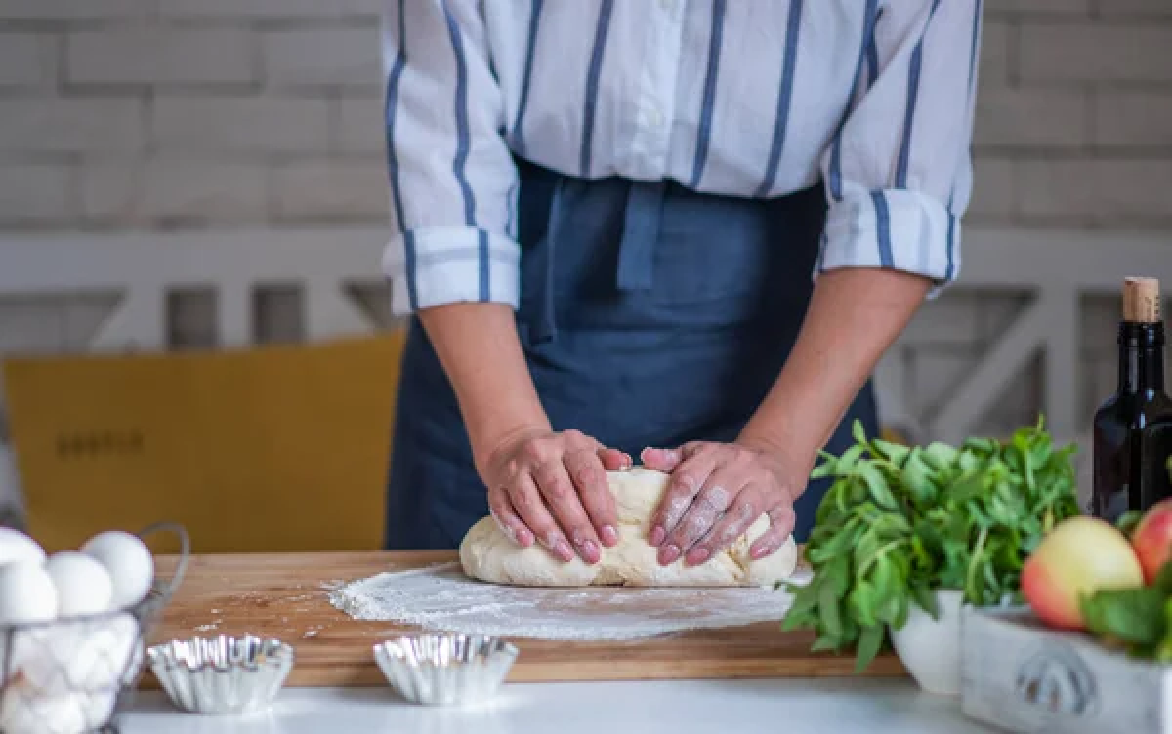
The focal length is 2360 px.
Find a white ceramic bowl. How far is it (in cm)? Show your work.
Pixel: (932, 645)
Edge pixels: (930, 692), (936, 592)
Apparent span = sqrt((936 - 930)^2 + (692 - 592)^2) = 100 px
Real span ≈ 6.3 cm
Distance from the camera = focal length * real span / apparent span = 2360 * 6.3 / 100 = 148.7 cm
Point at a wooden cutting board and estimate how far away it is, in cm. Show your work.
Pixel: (348, 639)
Edge pixels: (172, 604), (899, 674)
Apparent span = sqrt((899 - 172)^2 + (674 - 604)^2) = 730 px
Real span ≈ 51.3 cm
Distance from the camera = focal length * real span / apparent span = 2360 * 51.3 / 730 = 165.8 cm
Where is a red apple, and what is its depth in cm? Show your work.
Pixel: (1077, 569)
Edge pixels: (1030, 604), (1124, 535)
Apparent span = sqrt((1124 - 1030)^2 + (604 - 535)^2) = 117 px
Real span ≈ 6.7 cm
Distance from the camera = focal length * real span / apparent span = 2360 * 6.7 / 117 = 135.1 cm
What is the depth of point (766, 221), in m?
2.177
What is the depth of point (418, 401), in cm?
225.2
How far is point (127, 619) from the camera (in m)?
1.343
